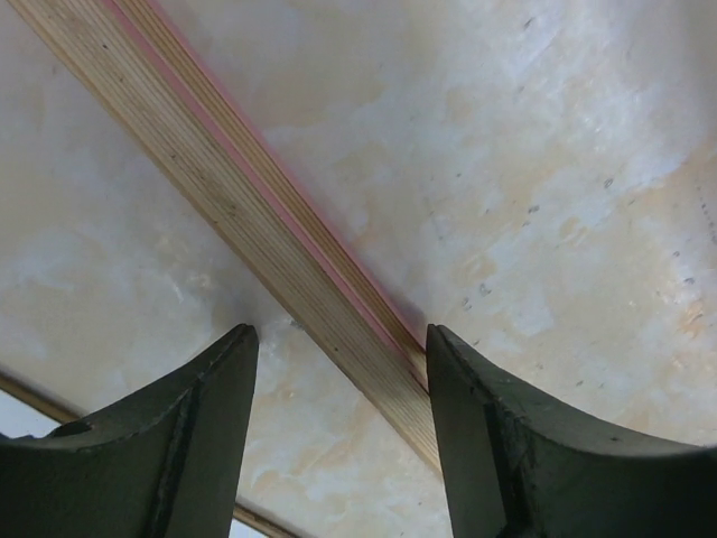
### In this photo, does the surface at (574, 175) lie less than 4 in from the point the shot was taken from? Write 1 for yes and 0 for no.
0

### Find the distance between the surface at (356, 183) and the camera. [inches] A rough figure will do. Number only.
5

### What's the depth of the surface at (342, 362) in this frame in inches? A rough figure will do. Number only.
6

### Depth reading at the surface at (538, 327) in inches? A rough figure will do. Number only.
6

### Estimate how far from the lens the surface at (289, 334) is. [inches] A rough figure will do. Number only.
6

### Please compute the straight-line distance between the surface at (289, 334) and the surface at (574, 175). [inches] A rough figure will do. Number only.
4

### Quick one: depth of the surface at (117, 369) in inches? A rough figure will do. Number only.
6

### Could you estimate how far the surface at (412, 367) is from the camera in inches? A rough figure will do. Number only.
6

